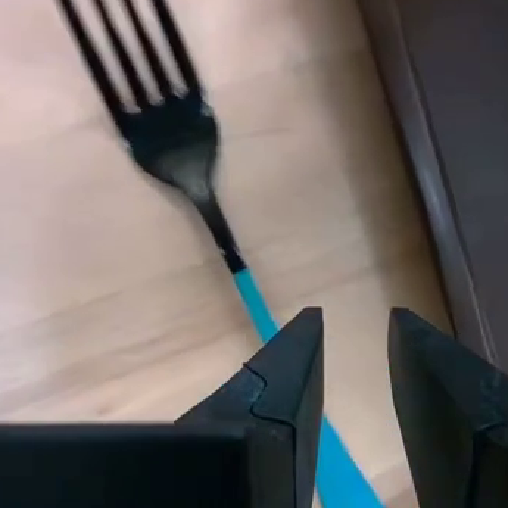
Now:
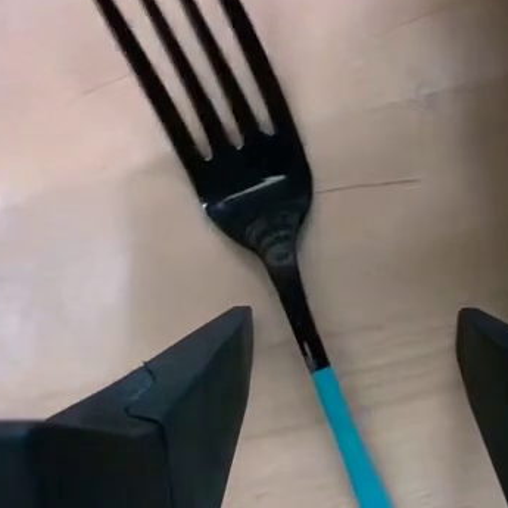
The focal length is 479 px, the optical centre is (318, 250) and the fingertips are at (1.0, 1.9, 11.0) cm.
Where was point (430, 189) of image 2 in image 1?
[302, 134]
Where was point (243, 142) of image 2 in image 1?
[163, 100]
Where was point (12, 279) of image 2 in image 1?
out of view
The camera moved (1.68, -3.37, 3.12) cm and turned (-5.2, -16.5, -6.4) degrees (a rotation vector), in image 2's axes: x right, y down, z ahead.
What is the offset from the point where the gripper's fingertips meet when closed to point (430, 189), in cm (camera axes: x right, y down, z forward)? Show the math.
In image 1: (302, 134)
Lens distortion: small
With the camera's turn undone = (302, 134) rotated by (5.2, 16.5, 6.4) degrees = (461, 88)
Disparity in y = 88 - 189 = -101 px
Pixels from centre = 88 - 250 = -162 px
Depth = (focal length * move down - pixels from centre * move ahead) / disparity = (479 * (-3.37) - (-162) * 3.12) / (-101) = (-1614.23 - (-505.44)) / (-101) = -1108.79 / (-101) = 11.0 cm
Right of the camera = (x - centre x) * depth / focal length = (430 - 318) * 11.0 / 479 = 2.6 cm
Down from the camera = (y - centre y) * depth / focal length = (189 - 250) * 11.0 / 479 = -1.4 cm
From the fingertips = (right, down, depth) - fingertips = (2.6, -1.4, 11.0) - (1.0, 1.9, 11.0) = (1.6, -3.3, 0.0) cm
If I closed now, would that point be between the fingertips? no
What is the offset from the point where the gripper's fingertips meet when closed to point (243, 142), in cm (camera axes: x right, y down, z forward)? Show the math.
In image 1: (163, 100)
Lens distortion: small
With the camera's turn undone = (163, 100) rotated by (5.2, 16.5, 6.4) degrees = (323, 50)
Disparity in y = 50 - 142 = -92 px
Pixels from centre = 50 - 250 = -200 px
Depth = (focal length * move down - pixels from centre * move ahead) / disparity = (479 * (-3.37) - (-200) * 3.12) / (-92) = (-1614.23 - (-624)) / (-92) = -990.23 / (-92) = 10.8 cm
Right of the camera = (x - centre x) * depth / focal length = (243 - 318) * 10.8 / 479 = -1.7 cm
Down from the camera = (y - centre y) * depth / focal length = (142 - 250) * 10.8 / 479 = -2.4 cm
From the fingertips = (right, down, depth) - fingertips = (-1.7, -2.4, 10.8) - (1.0, 1.9, 11.0) = (-2.7, -4.3, -0.2) cm
If I closed now, would that point be between the fingertips? no
